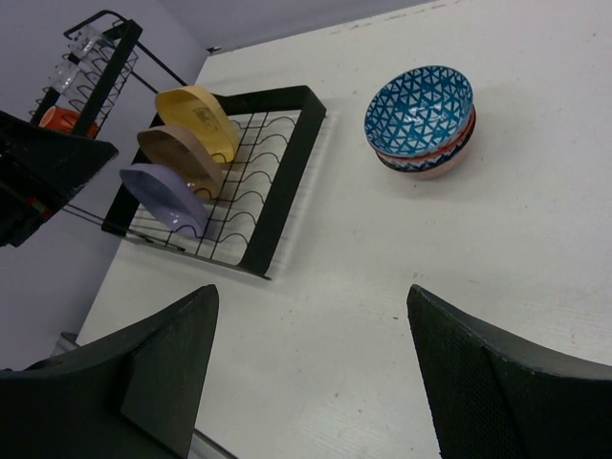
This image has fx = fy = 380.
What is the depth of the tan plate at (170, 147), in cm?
55.2
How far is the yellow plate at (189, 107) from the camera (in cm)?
61.9
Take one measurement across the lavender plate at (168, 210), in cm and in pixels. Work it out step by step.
Physical size ≈ 14.6 cm
Opposite edges: (135, 164), (203, 233)
Size in the image = √((203 − 135)² + (233 − 164)²) = 97 px
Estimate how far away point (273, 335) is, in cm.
49.3
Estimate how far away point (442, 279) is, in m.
0.404
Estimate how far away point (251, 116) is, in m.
0.680
